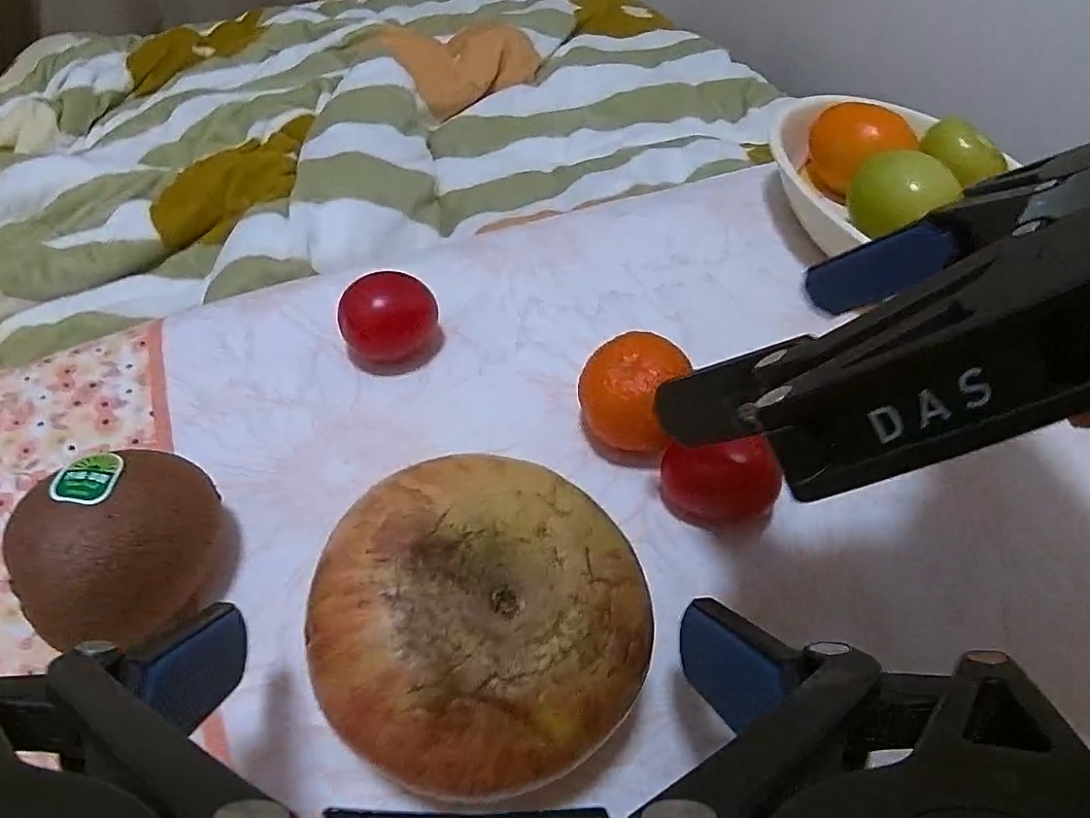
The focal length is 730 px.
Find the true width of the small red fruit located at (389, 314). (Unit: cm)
3.3 centimeters
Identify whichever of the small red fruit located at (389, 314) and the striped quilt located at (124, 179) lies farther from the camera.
the striped quilt
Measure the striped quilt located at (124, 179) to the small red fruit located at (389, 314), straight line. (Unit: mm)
570 millimeters
